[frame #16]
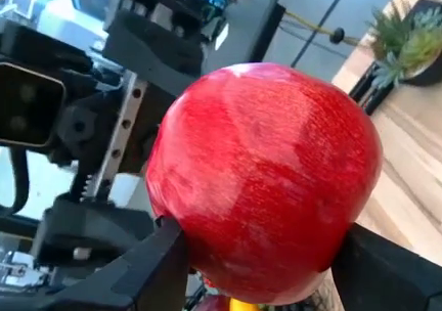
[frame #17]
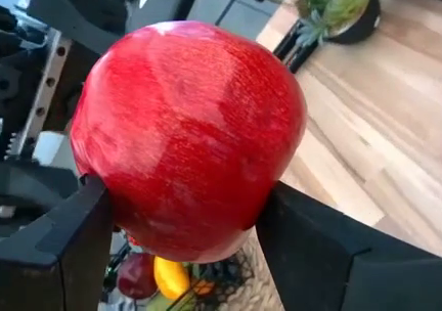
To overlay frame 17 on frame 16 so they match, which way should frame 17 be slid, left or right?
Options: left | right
right
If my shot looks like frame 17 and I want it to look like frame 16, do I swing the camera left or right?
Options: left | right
left
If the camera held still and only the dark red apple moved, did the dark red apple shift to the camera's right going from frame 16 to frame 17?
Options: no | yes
no
